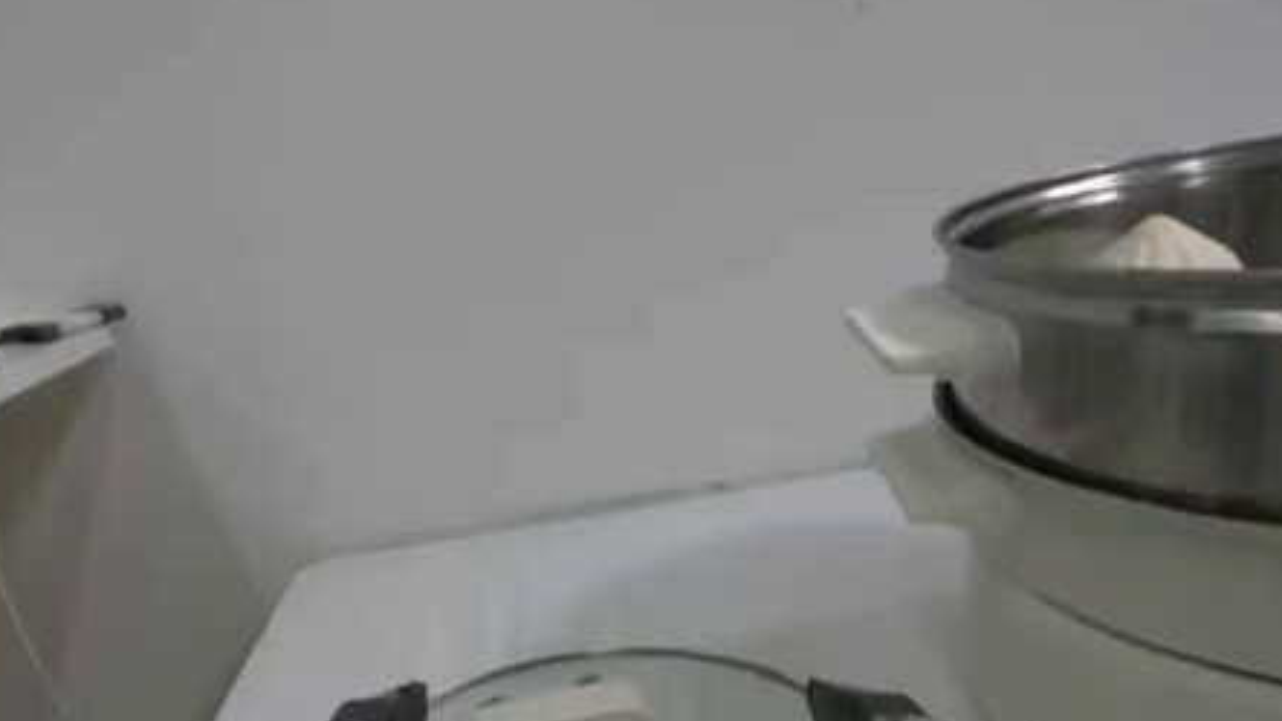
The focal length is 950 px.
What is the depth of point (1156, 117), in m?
0.64
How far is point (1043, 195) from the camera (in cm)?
45.5
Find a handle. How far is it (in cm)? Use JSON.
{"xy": [950, 490], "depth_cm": 36.1}
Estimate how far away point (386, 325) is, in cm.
70.3
